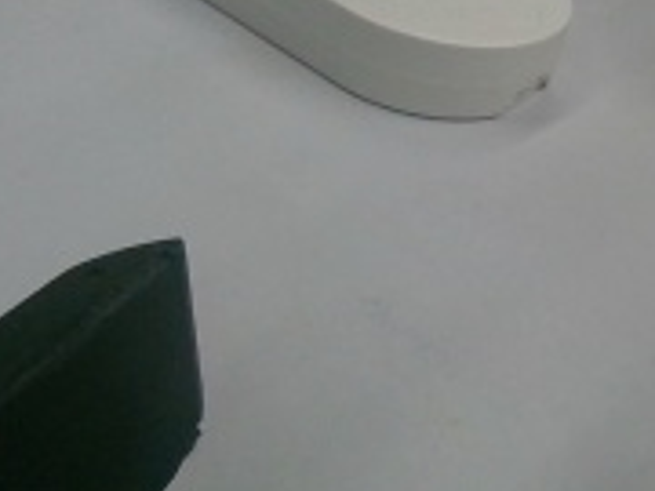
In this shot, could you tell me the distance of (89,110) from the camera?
250mm

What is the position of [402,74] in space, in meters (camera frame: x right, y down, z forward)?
(0.025, -0.055, 0.254)

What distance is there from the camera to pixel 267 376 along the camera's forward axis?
0.188 m

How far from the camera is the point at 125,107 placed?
0.254 metres

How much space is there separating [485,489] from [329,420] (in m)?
0.038

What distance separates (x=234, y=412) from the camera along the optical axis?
0.590ft

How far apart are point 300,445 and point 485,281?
70mm

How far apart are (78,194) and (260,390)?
0.258 ft

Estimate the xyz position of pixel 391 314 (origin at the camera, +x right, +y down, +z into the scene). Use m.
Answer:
(0.017, 0.018, 0.203)

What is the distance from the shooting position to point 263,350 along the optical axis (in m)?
0.192

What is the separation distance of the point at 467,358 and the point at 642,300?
0.059 metres

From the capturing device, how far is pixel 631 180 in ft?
0.828

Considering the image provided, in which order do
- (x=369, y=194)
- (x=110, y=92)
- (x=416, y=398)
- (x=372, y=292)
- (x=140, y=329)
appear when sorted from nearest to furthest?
(x=140, y=329) → (x=416, y=398) → (x=372, y=292) → (x=369, y=194) → (x=110, y=92)

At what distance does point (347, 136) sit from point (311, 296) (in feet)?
0.226

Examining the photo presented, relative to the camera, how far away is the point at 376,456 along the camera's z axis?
0.174 meters

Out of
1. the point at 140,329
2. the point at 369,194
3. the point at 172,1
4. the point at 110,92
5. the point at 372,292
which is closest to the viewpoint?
the point at 140,329

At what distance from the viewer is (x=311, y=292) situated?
20.6cm

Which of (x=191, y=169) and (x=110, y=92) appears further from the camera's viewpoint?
(x=110, y=92)

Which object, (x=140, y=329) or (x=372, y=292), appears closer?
(x=140, y=329)

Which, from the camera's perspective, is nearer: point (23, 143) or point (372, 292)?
point (372, 292)

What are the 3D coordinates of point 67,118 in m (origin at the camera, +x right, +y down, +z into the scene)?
(-0.073, -0.037, 0.247)

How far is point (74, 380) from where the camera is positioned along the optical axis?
7.2 cm

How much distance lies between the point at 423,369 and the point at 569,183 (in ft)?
0.307
